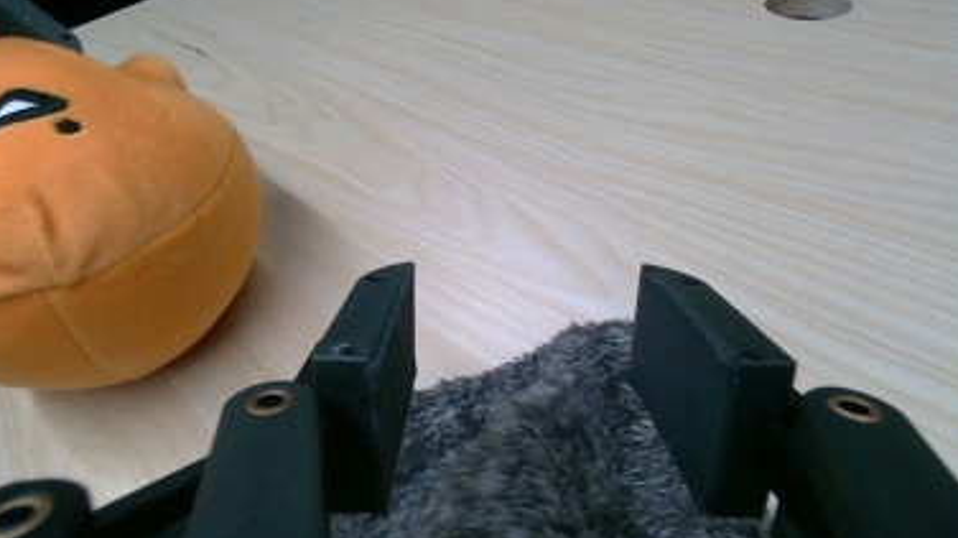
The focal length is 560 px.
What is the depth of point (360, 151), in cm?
30.1
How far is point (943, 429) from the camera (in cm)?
15.5
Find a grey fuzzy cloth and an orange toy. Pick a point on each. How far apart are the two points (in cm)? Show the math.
Grey fuzzy cloth: at (541, 488), depth: about 11.0 cm
Orange toy: at (98, 187), depth: about 15.6 cm
Difference across the image: about 13.7 cm
Depth difference = 15.6 - 11.0 = 4.6 cm
Total distance = sqrt(difference across the image^2 + depth difference^2) = sqrt(13.7^2 + 4.6^2) = 14.5 cm
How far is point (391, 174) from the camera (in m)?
0.28
